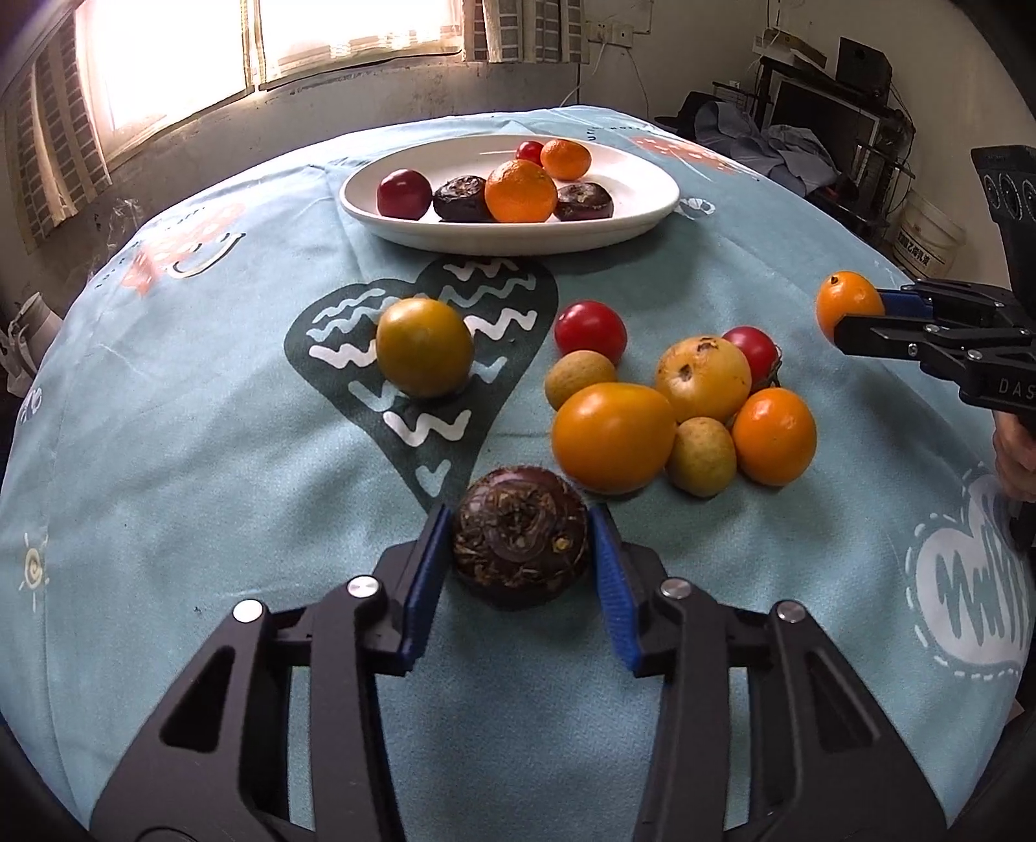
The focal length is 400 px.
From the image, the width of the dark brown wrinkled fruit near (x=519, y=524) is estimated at 1.5 inches.
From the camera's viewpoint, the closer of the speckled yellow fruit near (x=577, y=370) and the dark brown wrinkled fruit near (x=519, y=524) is the dark brown wrinkled fruit.
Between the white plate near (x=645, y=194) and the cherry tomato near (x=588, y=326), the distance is 7.6 inches.
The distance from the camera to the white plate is 10.7 inches.
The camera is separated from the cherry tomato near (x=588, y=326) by 6.2 inches.
